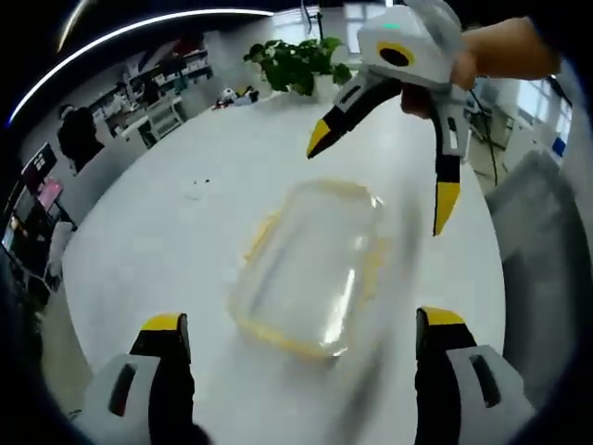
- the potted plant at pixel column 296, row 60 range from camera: 20.0 inches
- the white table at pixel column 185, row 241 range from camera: 11.4 inches
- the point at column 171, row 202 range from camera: 14.4 inches
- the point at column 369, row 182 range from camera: 13.1 inches
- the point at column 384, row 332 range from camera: 7.0 inches
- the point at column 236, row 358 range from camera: 6.9 inches
